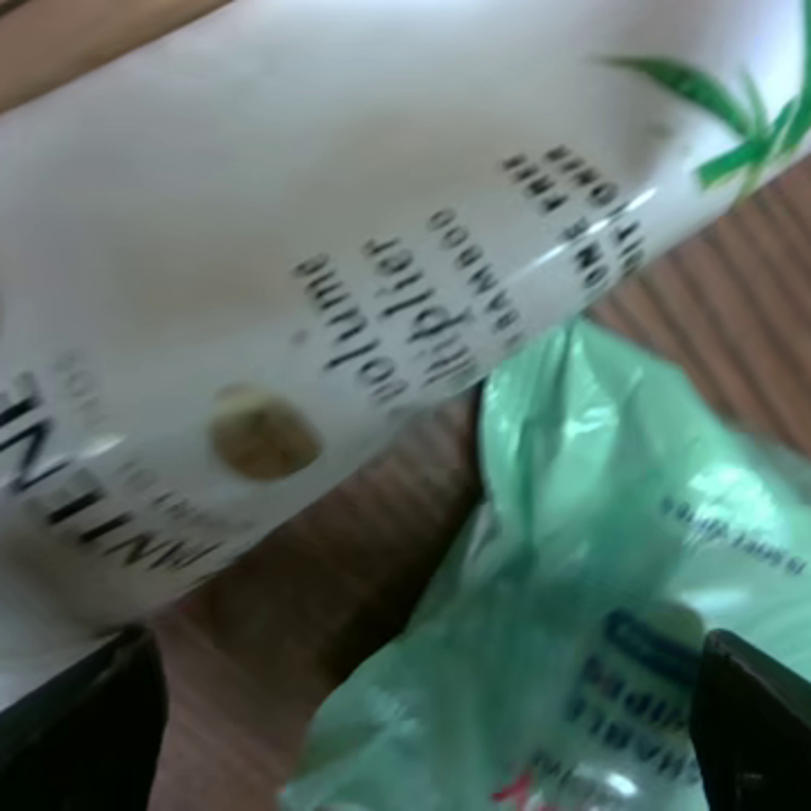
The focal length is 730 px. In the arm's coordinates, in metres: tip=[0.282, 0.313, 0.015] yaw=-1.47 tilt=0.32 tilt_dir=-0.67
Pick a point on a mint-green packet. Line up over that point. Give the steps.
Mint-green packet: at (663, 530)
Going straight down, the gripper lands at: (398, 611)
Gap right in the image ≈ 0.038 m
Gap up in the image ≈ 0.013 m
Image right, in the arm's axes = (cos(yaw), sin(yaw)) = (cos(-1.47), sin(-1.47)) = (0.101, -0.995)
Image up, in the arm's axes = (-sin(yaw), cos(yaw)) = (0.995, 0.101)
Move = gap right * image right + gap up * image up = 0.038 * (0.101, -0.995) + 0.013 * (0.995, 0.101) = (0.017, -0.036) m
Target = tip + move = (0.282, 0.313) + (0.017, -0.036) = (0.299, 0.277) m
Distance to move = sqrt(0.017^2 + (-0.036)^2) = 0.040 m
Lined up before moving (within 0.02 m)? 0.040 >= 0.02, so no
